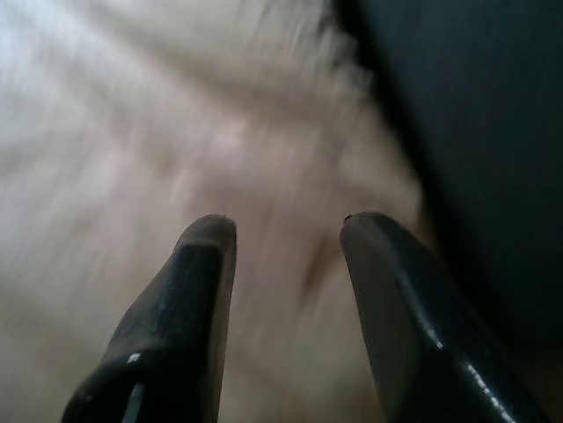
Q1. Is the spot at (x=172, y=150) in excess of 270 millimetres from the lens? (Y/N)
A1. N

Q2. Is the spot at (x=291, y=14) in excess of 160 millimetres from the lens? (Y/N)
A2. Y

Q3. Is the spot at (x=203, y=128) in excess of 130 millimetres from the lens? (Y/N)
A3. Y

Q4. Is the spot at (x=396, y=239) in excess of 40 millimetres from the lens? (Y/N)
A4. Y

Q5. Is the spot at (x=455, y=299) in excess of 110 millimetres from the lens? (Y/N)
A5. N

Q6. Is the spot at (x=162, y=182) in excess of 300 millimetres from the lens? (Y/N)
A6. N

